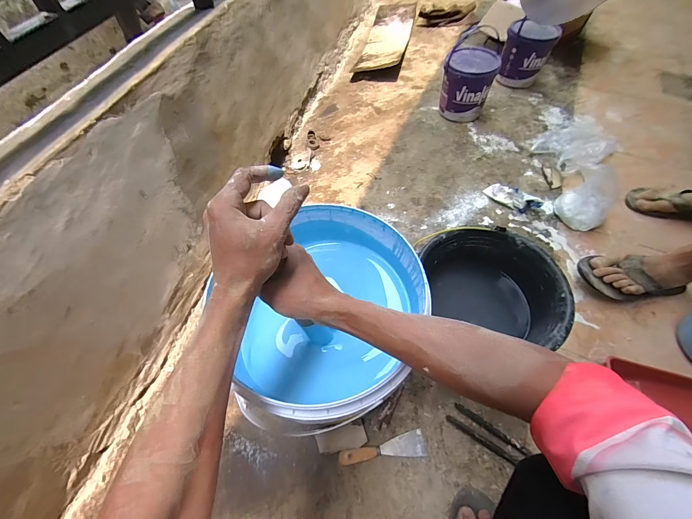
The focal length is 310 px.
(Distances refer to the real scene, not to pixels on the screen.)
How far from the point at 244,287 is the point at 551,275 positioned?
2.035 ft

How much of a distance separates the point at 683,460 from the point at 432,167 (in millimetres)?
992

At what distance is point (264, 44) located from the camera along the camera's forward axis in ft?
2.926

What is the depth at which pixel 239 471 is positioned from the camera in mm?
625

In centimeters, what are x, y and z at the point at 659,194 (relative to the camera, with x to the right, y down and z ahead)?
(91.6, -19.0, 90.7)

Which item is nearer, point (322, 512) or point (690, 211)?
point (322, 512)

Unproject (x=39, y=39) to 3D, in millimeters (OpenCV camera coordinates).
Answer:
(-429, -308, 436)

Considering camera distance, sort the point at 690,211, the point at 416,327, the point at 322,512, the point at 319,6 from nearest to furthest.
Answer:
1. the point at 416,327
2. the point at 322,512
3. the point at 690,211
4. the point at 319,6

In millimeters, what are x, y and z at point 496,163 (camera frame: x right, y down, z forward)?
(516, -328, 1068)

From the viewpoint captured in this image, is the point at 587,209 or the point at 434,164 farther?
the point at 434,164

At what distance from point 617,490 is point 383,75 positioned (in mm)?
1536

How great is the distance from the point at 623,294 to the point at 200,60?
1113mm

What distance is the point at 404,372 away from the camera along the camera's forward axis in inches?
14.86

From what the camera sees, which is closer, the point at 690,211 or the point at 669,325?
the point at 669,325

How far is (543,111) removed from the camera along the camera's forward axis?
121.4cm

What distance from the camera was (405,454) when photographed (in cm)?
62.1

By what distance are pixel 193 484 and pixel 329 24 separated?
1572 mm

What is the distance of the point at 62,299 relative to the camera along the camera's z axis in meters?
0.492

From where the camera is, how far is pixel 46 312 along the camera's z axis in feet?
1.552

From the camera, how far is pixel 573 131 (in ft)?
3.691

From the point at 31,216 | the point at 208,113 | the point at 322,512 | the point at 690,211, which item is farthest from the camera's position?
the point at 690,211

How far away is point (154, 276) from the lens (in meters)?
0.667

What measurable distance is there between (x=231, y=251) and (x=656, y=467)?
1.108 ft
